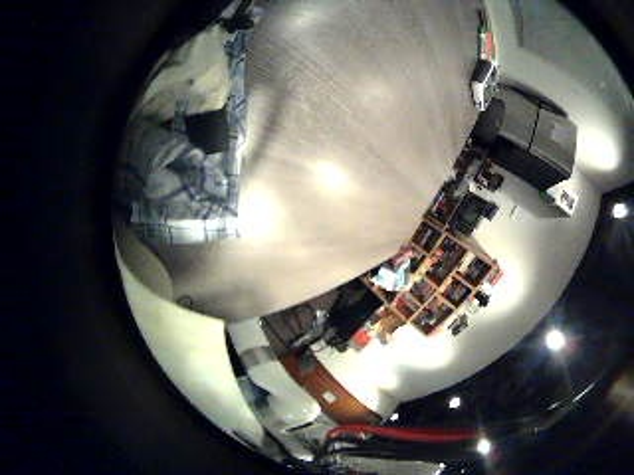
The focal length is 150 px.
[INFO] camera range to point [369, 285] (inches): 90.2
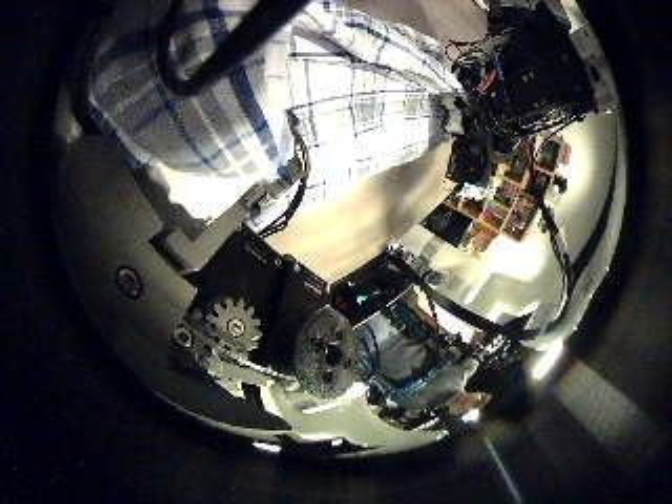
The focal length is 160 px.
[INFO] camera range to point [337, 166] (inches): 6.8
